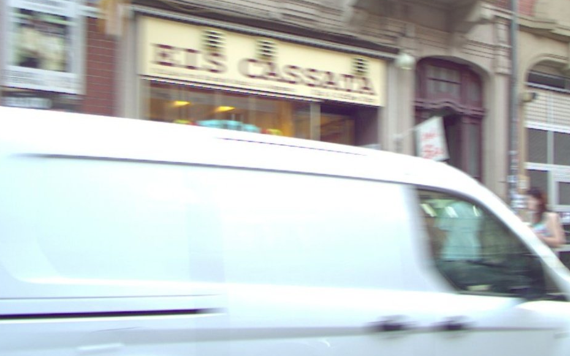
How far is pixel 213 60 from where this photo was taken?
277 inches

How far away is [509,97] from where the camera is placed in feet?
32.8

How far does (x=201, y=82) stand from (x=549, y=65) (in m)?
7.14

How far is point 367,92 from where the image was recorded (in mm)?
8362

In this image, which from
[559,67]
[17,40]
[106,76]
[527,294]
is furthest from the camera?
[559,67]

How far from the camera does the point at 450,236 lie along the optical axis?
3080 mm

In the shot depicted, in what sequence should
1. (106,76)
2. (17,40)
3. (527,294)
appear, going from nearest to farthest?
(527,294), (17,40), (106,76)

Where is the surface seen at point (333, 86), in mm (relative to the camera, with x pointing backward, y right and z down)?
(-8013, 614, -1148)

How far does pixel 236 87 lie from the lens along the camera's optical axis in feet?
23.7

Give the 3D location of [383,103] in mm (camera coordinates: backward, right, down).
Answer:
(-8536, 1349, -983)

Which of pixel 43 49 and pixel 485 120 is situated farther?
pixel 485 120

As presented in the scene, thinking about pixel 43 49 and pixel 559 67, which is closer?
pixel 43 49

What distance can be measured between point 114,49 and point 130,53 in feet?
0.64

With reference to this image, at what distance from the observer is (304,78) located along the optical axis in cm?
773

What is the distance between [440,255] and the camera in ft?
9.90

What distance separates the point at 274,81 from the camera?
7494 mm

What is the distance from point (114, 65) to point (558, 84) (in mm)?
8385

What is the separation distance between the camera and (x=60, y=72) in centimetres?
602

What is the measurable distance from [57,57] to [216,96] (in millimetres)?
2389

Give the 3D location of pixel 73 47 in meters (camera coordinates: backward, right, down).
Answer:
(-6.13, -2.18, -1.29)

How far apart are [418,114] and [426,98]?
0.29 metres

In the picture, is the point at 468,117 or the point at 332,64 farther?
the point at 468,117

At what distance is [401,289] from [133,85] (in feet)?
14.6
